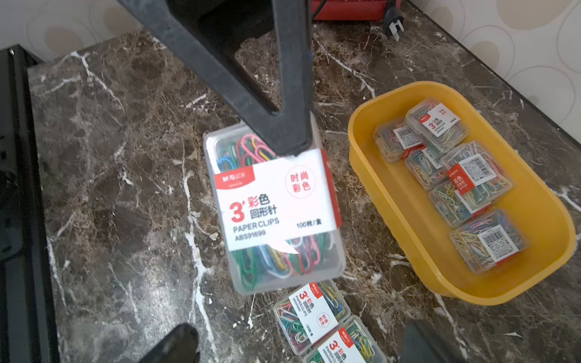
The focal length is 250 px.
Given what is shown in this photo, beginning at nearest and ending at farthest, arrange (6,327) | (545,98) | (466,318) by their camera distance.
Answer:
(466,318) → (6,327) → (545,98)

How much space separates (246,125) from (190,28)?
3.7 centimetres

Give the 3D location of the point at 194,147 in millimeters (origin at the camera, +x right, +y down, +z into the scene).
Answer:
(-142, -47, 388)

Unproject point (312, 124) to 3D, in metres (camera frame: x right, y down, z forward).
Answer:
(0.010, -0.022, 0.106)

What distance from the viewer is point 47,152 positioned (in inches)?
15.63

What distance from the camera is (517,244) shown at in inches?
10.78

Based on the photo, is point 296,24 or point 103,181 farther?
point 103,181

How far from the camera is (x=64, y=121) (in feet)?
1.387

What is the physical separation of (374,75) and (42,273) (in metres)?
0.534

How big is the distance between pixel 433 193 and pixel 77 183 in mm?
485

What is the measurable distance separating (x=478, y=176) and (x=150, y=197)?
41.4 centimetres

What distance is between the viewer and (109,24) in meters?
0.547

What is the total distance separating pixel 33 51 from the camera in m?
0.524

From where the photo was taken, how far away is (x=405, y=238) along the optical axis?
0.267m

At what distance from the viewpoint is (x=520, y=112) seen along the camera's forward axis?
38.7 centimetres

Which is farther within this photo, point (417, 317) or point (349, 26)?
point (349, 26)

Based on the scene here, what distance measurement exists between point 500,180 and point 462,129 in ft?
0.243

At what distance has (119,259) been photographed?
0.321m

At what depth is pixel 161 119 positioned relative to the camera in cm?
41.5

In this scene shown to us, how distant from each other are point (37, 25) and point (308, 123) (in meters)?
0.670

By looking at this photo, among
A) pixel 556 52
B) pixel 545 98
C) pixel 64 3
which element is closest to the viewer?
pixel 556 52

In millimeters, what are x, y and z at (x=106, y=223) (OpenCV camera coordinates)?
(-240, 52, 343)

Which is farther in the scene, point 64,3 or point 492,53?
point 64,3
